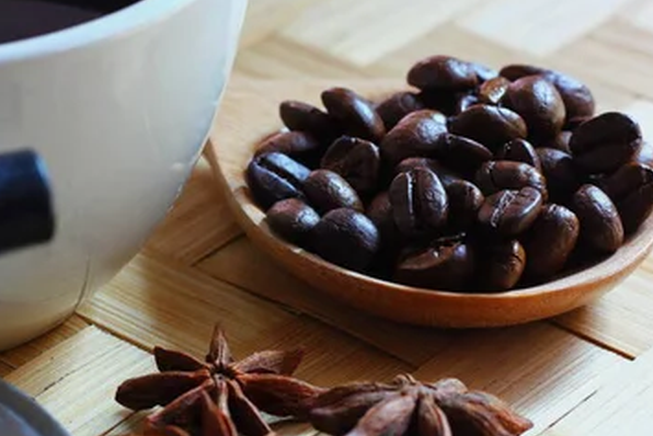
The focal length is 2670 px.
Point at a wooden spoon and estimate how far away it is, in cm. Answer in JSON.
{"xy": [365, 289], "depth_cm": 36.3}
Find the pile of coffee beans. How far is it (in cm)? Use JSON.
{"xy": [457, 177], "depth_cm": 37.9}
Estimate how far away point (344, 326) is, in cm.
37.1
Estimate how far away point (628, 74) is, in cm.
44.0
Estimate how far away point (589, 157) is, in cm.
38.1
